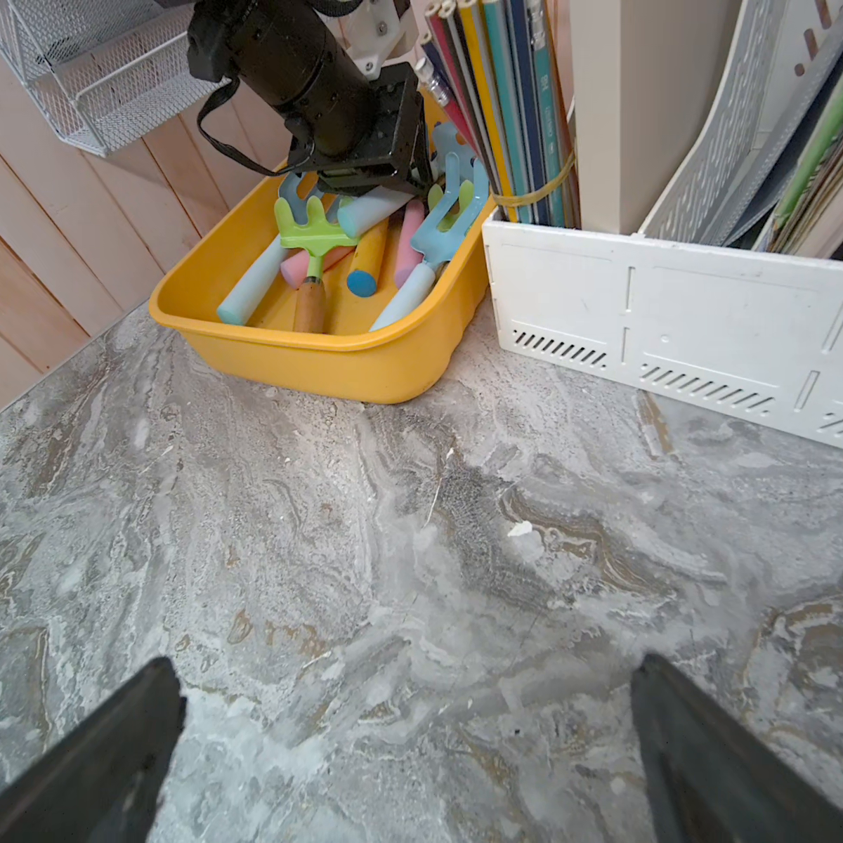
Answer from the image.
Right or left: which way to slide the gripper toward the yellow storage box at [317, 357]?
It's left for the yellow storage box at [317, 357].
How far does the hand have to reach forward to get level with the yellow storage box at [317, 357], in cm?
21.9 centimetres forward.
